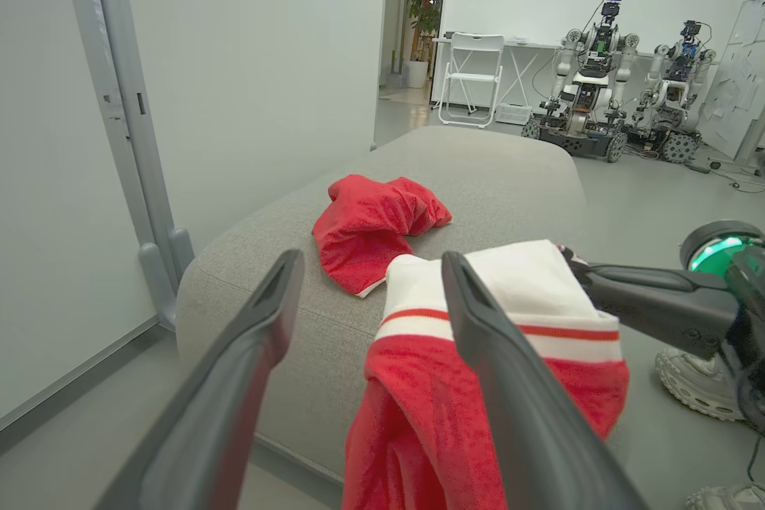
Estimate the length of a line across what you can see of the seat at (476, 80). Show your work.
True size ≈ 48.5 cm
Endpoints: (444, 74), (498, 84)
Size in the image = sqrt((498 - 444)^2 + (84 - 74)^2) = 55 px
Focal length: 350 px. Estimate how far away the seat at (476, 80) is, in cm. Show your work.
Depth = focal length * true size / size in the image = 350 * 48.5 / 55 = 308.6 cm
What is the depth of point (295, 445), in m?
0.42
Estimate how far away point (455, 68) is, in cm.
318.0
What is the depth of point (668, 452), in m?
0.56
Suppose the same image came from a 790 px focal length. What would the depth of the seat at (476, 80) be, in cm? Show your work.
Depth = focal length * true size / size in the image = 790 * 48.5 / 55 = 696.6 cm
